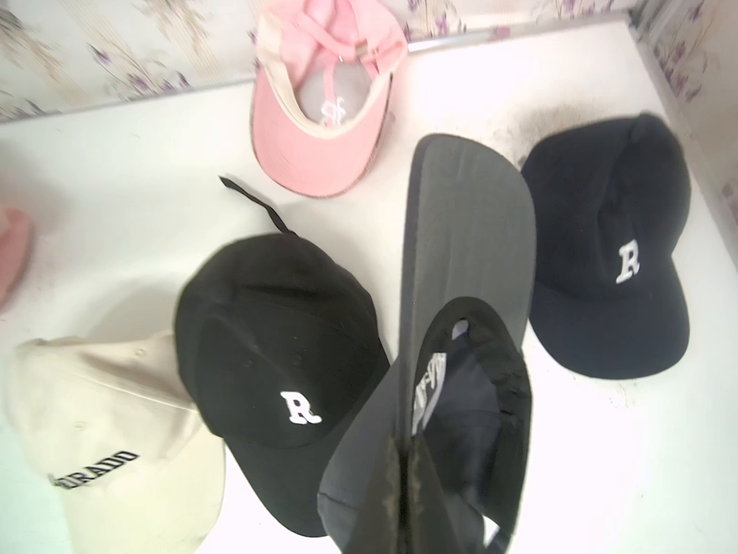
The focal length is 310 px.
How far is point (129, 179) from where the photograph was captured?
1.515ft

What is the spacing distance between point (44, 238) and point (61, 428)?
30.3cm

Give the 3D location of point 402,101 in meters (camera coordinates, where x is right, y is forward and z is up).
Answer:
(0.049, 0.432, 0.230)

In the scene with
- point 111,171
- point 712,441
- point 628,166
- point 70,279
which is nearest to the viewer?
point 628,166

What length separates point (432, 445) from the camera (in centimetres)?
11.7

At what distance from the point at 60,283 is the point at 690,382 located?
73.4 cm

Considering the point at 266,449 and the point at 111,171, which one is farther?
the point at 111,171

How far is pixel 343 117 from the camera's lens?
42.9 cm

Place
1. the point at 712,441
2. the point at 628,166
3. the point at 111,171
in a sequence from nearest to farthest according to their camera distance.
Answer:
the point at 628,166 < the point at 712,441 < the point at 111,171

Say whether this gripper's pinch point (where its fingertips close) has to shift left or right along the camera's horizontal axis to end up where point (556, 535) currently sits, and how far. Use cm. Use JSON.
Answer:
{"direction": "right", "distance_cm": 16.4}

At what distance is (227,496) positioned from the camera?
32.9 cm

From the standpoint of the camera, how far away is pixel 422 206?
0.097 metres

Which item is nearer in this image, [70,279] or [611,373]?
[611,373]

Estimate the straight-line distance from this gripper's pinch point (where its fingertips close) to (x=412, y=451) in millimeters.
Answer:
11

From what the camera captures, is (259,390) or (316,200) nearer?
(259,390)

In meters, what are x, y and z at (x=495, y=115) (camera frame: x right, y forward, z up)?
(0.173, 0.403, 0.204)

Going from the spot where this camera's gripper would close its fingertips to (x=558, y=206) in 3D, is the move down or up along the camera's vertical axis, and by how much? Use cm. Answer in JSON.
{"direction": "up", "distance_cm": 11.0}

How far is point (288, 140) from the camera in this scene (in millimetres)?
407

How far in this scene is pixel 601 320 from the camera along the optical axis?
0.980 feet

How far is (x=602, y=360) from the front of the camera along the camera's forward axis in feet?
0.962

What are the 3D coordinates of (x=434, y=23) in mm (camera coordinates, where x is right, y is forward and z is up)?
(103, 467, 365)

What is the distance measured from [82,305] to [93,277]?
34mm

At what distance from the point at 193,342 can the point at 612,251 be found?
35.8cm

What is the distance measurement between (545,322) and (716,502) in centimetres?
20.9

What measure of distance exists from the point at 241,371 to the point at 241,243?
0.102m

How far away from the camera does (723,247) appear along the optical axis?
1.025ft

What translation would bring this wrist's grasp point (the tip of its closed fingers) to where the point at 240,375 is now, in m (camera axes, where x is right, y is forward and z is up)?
(-0.114, 0.170, -0.024)
